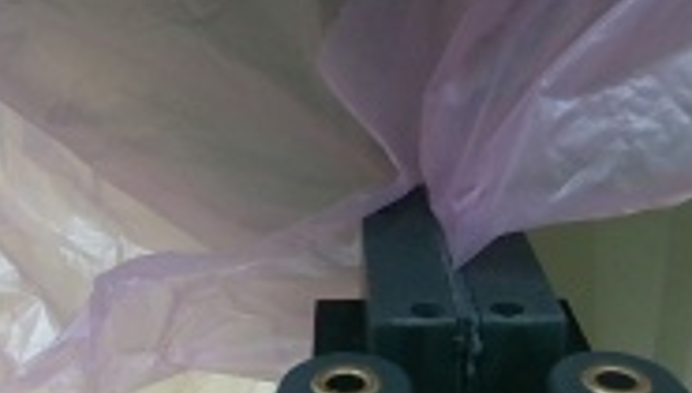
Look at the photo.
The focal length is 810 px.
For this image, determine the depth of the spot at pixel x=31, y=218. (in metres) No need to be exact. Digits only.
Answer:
0.14
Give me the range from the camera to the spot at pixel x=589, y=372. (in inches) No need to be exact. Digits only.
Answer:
3
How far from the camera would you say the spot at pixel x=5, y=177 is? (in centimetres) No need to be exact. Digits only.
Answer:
14
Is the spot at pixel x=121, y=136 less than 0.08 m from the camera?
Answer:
Nope.
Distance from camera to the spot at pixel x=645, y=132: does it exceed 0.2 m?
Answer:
Nope.
